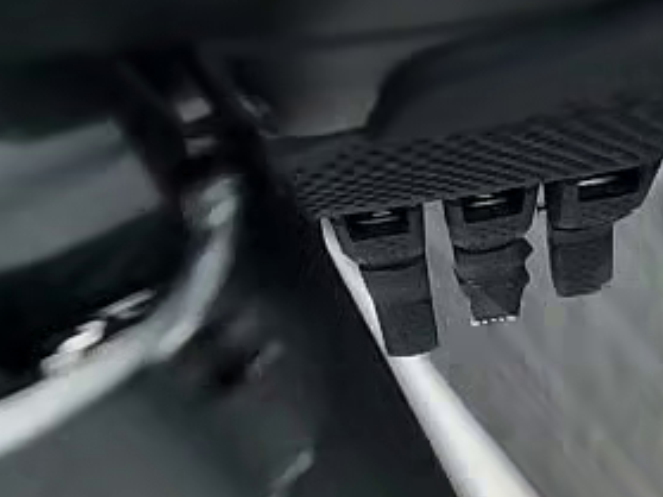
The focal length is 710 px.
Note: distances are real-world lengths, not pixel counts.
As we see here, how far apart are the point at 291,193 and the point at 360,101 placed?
0.011 metres

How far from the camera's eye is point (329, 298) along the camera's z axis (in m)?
0.062

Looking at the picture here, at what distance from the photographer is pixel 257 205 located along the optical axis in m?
0.058

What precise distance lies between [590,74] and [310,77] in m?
0.026

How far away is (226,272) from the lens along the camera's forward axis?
0.055 metres

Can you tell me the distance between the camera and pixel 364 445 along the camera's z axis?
0.059 m

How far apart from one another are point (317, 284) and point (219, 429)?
0.58 inches

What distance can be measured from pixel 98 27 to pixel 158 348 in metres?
0.022

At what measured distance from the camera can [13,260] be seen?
0.056 metres

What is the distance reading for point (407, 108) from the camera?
0.223 ft

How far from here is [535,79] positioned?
65mm

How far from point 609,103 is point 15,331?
58 mm

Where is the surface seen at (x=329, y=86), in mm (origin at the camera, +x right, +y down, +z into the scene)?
(0, -14, 62)

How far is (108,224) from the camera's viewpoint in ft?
0.179

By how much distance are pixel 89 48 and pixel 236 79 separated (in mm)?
12

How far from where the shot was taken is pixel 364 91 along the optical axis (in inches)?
2.52

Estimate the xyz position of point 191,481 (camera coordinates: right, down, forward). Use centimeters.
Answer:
(-1.0, 1.6, 5.1)

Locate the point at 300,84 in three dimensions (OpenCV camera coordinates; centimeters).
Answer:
(-0.2, -1.4, 6.1)
